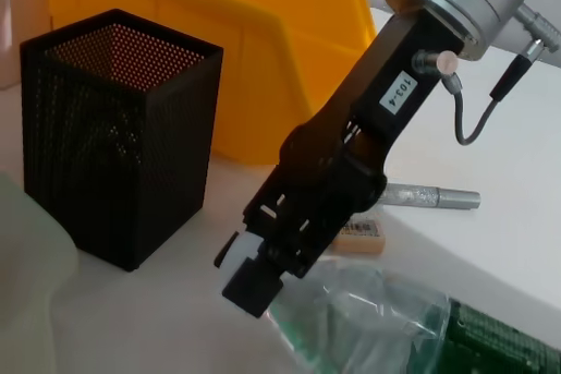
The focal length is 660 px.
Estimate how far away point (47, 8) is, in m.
0.504
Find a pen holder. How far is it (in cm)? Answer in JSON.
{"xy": [120, 89], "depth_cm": 30.7}
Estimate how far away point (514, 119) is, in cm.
63.1
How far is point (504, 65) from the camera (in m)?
0.752
